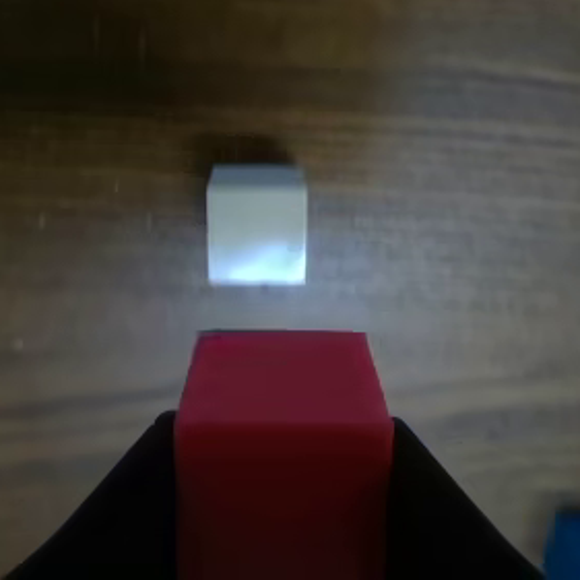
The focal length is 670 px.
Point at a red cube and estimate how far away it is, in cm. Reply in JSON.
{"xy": [285, 405], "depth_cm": 8.3}
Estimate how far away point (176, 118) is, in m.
0.19
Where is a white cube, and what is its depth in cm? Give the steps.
Location: (254, 223)
Edge pixels: (256, 166), (256, 283)
Apparent size = 283 - 166 = 117 px
Real size ≈ 3.2 cm
Depth = focal length × real size / apparent size = 670 × 3.2 / 117 = 18.3 cm
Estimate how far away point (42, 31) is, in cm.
18.4
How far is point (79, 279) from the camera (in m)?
0.20
